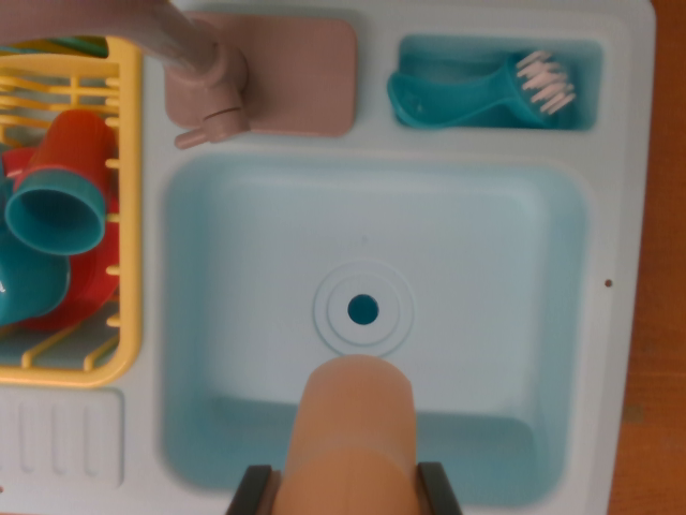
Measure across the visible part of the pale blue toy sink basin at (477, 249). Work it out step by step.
Real size ~ 20.4 cm
Edges: (165, 318), (577, 339)
Size in pixels = sqrt((577 - 165)**2 + (339 - 318)**2) = 413 px
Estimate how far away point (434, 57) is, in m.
0.33
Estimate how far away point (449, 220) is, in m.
0.37
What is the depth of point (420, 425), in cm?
38.1
